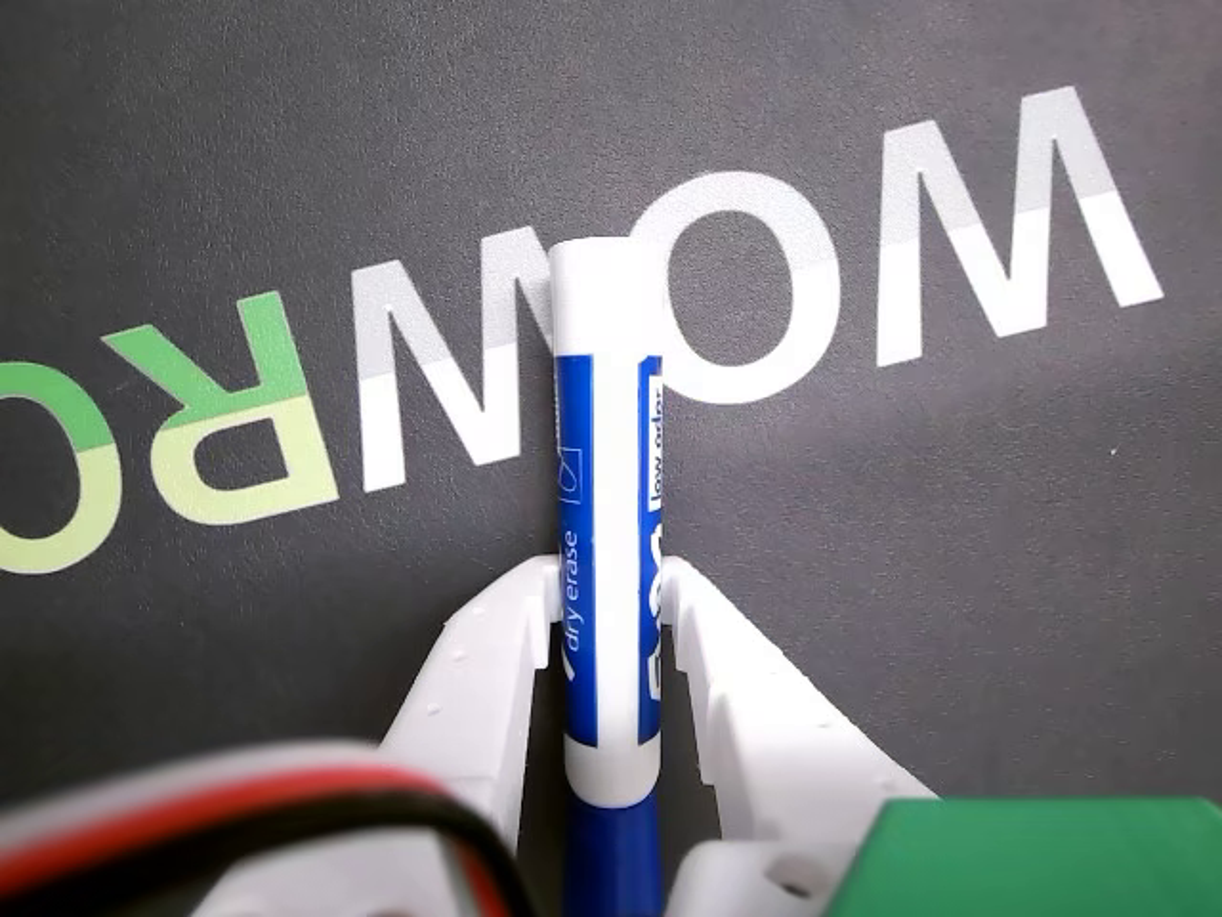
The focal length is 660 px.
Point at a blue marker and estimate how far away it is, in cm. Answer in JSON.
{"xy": [604, 277], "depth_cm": 12.5}
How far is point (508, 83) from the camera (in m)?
0.15
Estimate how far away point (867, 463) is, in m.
0.16
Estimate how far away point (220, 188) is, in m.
0.15
